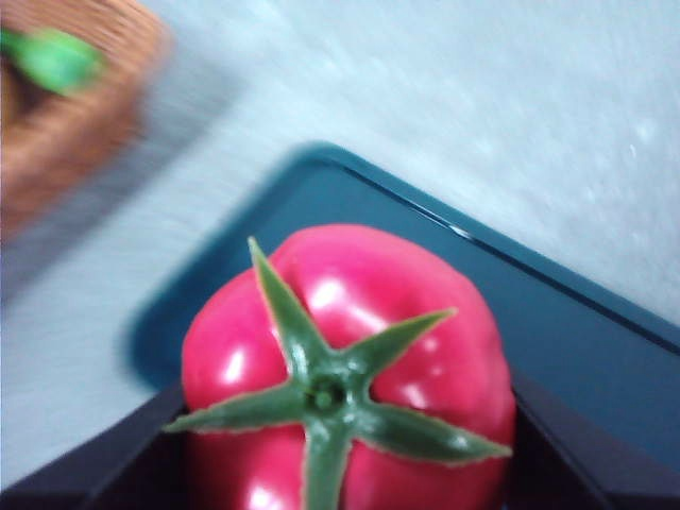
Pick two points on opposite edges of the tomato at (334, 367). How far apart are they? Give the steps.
Physical size ≈ 5.8 cm
Edges: (183, 367), (507, 367)
Size in the image = 507 - 183 = 324 px
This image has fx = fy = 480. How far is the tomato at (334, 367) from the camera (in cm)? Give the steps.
Distance = focal length · physical size / size in the image = 480 · 5.8 / 324 = 8.6 cm
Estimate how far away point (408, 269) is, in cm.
8.5
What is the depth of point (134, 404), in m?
0.222
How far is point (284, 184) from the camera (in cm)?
27.4
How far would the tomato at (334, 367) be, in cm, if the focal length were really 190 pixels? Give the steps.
Distance = focal length · physical size / size in the image = 190 · 5.8 / 324 = 3.4 cm
